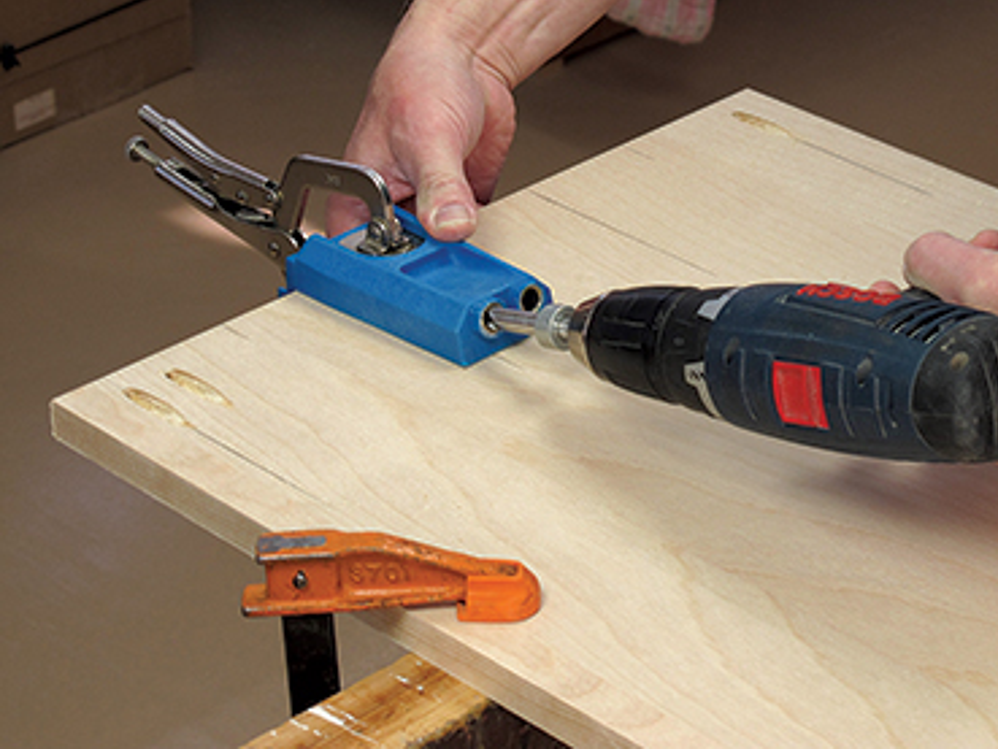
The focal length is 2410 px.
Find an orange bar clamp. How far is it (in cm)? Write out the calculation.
Location: (385, 577)
Endpoints: (258, 561), (539, 588)
Span in pixels = √((539 − 258)² + (588 − 561)²) = 282 px
True span ≈ 11.9 cm
Distance = focal length × true span ÷ span in pixels = 2410 × 11.9 ÷ 282 = 101.7 cm
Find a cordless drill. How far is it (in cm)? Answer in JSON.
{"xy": [912, 333], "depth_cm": 100.1}
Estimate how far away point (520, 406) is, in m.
1.143
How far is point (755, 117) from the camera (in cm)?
141.0
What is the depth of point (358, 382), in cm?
115.3
